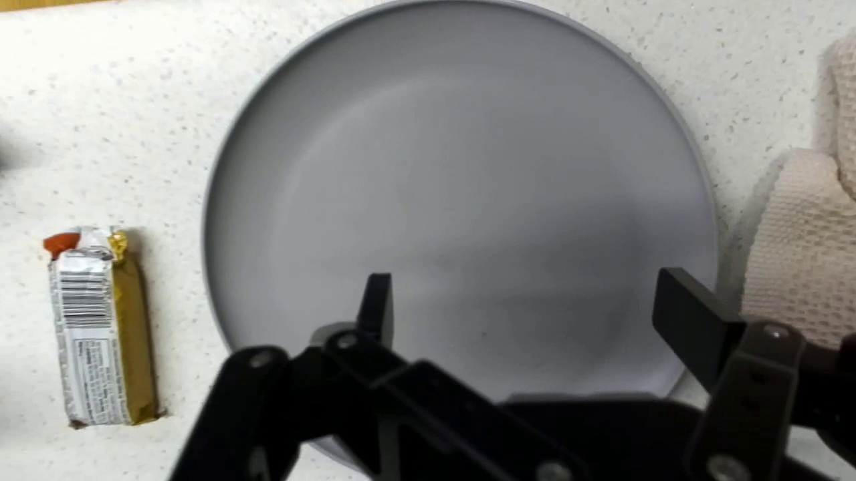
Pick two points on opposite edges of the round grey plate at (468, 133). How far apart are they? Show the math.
Real size ~ 26.2 cm
Opposite edges: (223, 147), (716, 240)
Size in the image = sqrt((716 - 223)**2 + (240 - 147)**2) = 502 px
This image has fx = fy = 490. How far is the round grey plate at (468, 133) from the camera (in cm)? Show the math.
Depth = focal length * real size / size in the image = 490 * 26.2 / 502 = 25.6 cm
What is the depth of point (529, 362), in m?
0.276
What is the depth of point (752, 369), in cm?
9.6
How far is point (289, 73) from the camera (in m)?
0.255
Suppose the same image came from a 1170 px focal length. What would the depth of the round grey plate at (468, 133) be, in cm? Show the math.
Depth = focal length * real size / size in the image = 1170 * 26.2 / 502 = 61.1 cm
